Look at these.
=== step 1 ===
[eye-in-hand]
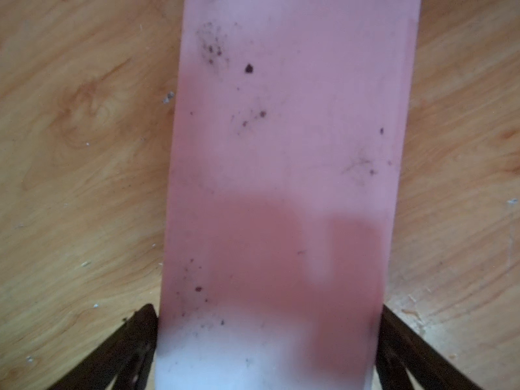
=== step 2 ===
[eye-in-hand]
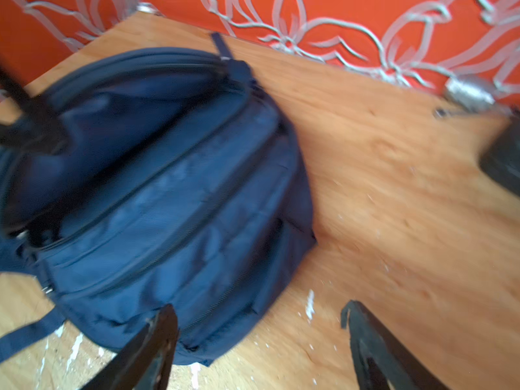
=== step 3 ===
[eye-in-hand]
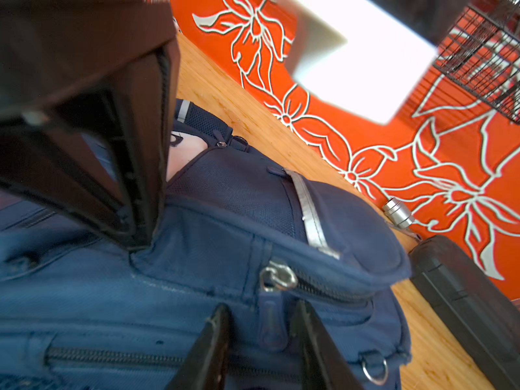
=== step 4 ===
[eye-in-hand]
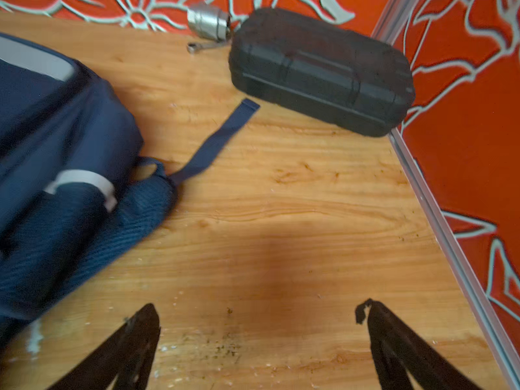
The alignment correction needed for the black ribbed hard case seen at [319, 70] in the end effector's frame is 7.5 cm to the right and 8.8 cm up.
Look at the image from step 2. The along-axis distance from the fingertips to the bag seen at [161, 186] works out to 12.1 cm.
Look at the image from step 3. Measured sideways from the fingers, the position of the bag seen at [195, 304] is 2.8 cm to the left.
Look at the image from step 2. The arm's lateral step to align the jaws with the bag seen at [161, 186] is 9.2 cm to the left.
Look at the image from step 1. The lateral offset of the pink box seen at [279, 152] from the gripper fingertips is 0.7 cm to the right.
